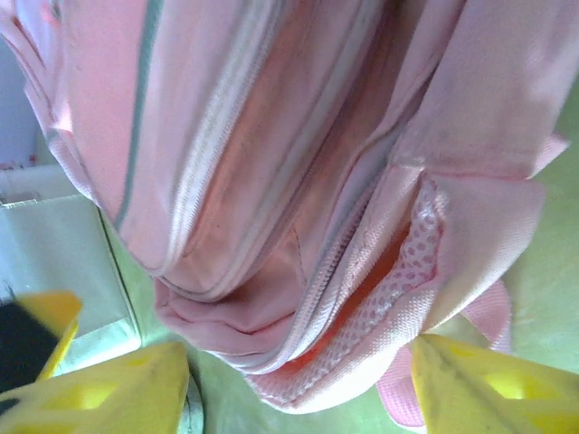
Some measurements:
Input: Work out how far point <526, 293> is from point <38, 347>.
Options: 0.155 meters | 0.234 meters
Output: 0.234 meters
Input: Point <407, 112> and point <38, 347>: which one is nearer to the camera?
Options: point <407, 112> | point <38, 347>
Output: point <407, 112>
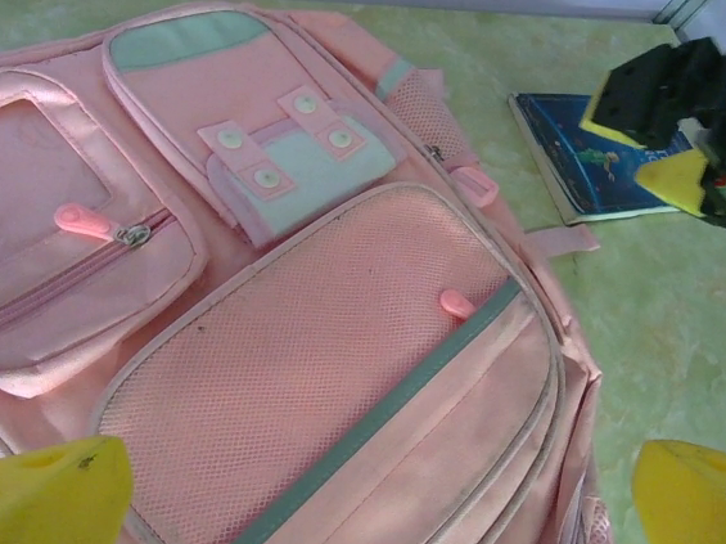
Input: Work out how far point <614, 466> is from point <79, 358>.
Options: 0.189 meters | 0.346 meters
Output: 0.346 meters
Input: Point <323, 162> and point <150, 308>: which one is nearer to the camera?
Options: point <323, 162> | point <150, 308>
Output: point <150, 308>
